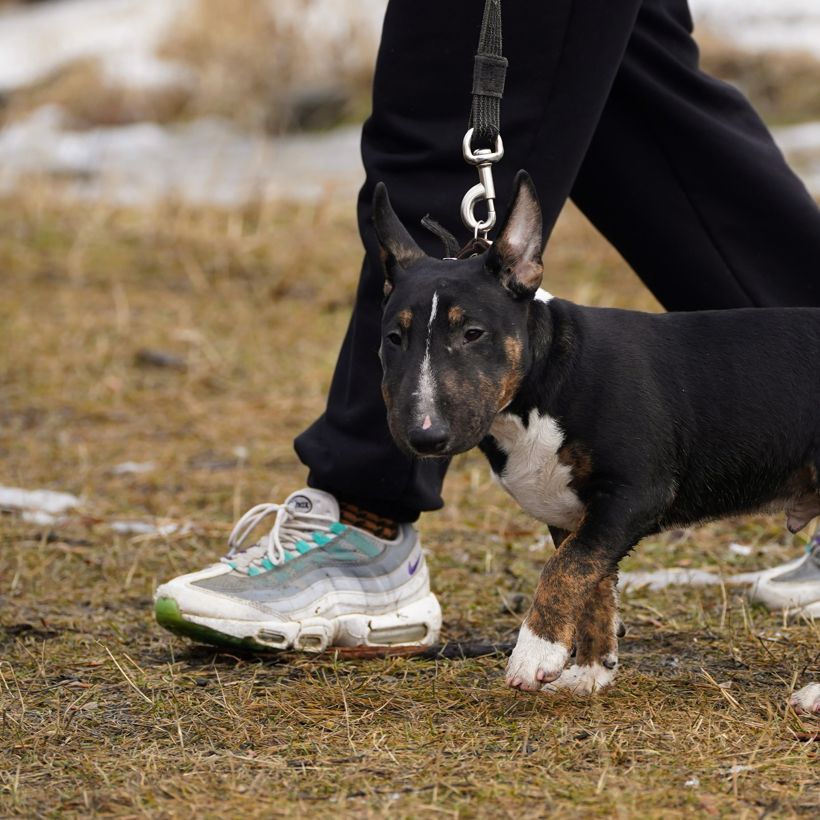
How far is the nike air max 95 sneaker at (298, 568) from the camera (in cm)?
569.0
